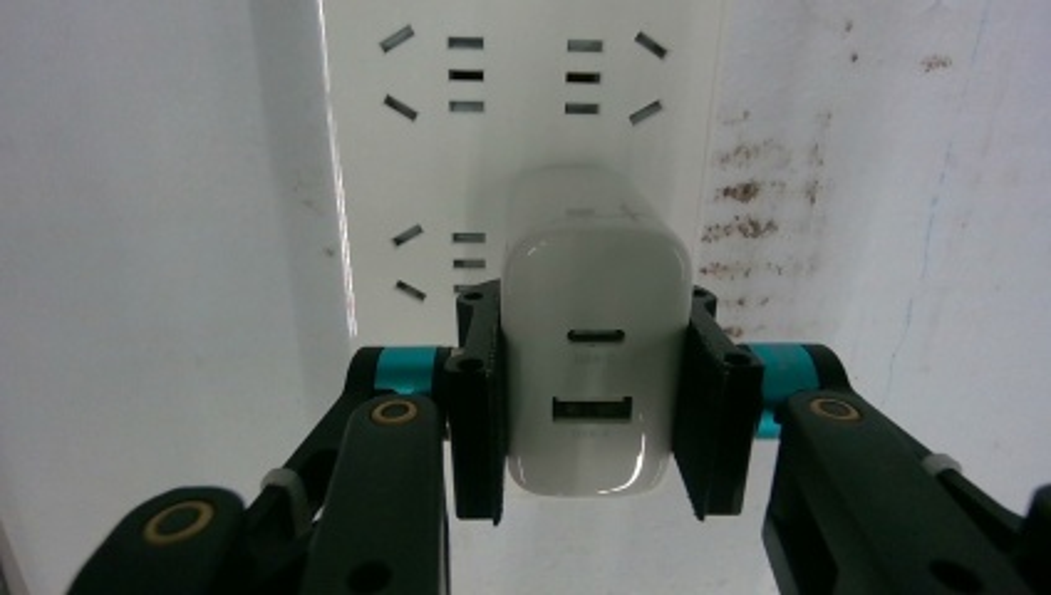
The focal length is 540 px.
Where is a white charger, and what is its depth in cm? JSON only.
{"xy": [596, 281], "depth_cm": 8.5}
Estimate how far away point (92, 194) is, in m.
0.147
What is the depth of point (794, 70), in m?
0.145
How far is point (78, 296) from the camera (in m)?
0.157
